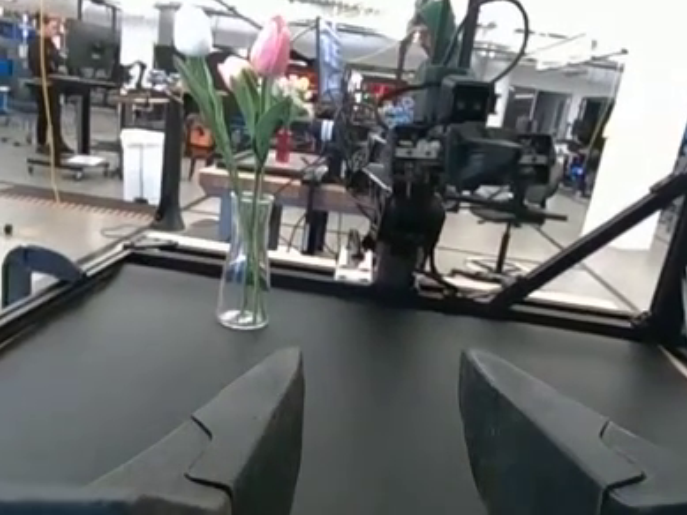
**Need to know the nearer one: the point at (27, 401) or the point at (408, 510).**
point at (408, 510)

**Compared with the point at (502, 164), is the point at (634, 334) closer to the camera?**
Nope.

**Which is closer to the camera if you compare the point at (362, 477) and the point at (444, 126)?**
point at (362, 477)

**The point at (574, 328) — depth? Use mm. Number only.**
776

